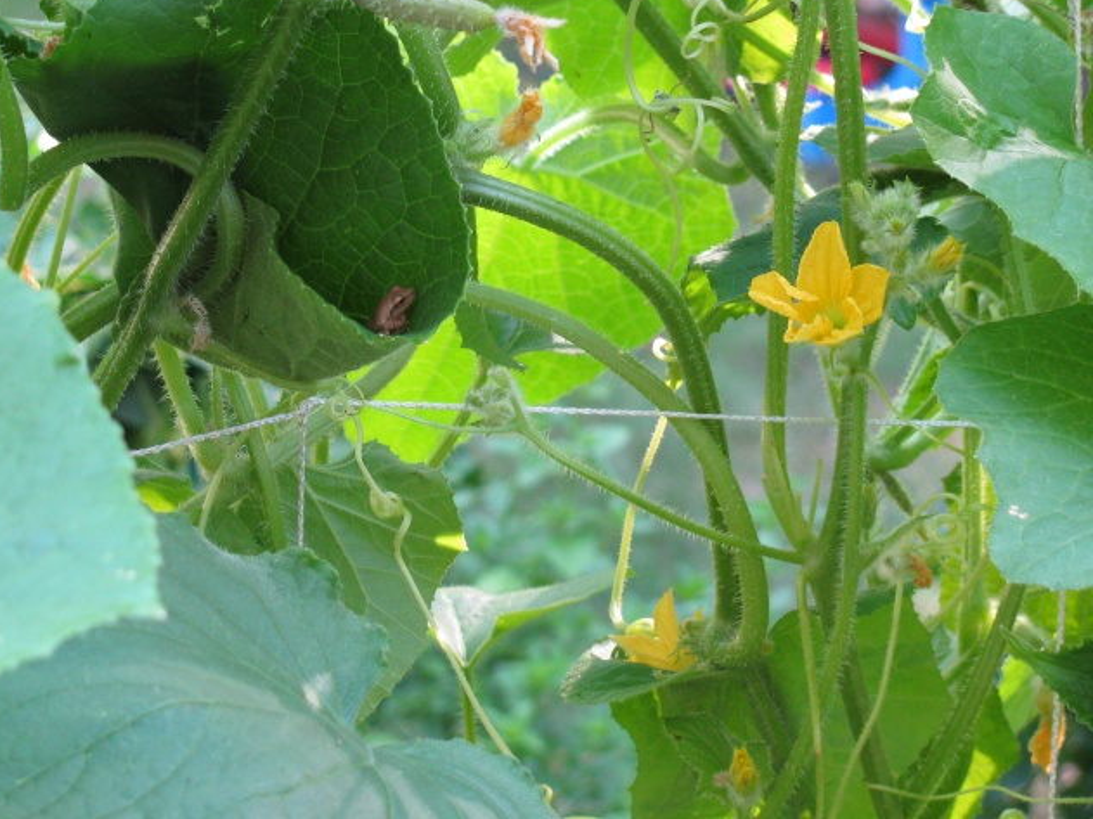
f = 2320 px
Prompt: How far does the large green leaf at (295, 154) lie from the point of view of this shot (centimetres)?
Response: 67.6

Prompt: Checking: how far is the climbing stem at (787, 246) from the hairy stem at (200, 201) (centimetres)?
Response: 18.2

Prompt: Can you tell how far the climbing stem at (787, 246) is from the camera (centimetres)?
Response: 70.8

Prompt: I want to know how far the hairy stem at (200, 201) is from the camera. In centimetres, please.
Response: 66.1

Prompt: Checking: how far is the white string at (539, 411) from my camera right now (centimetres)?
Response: 70.9

